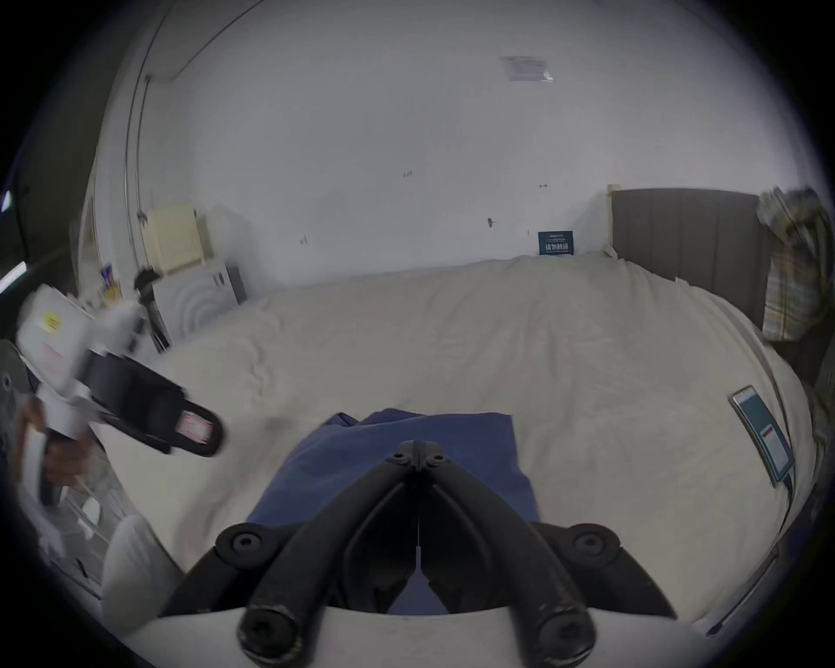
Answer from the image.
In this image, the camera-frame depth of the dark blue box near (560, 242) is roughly 97.6 cm.
